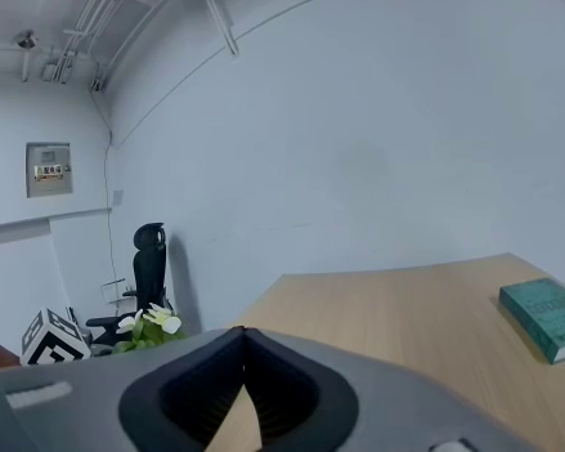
- Which is nearer to us in this shot, the plant or the spot at pixel 305,247?
- the plant
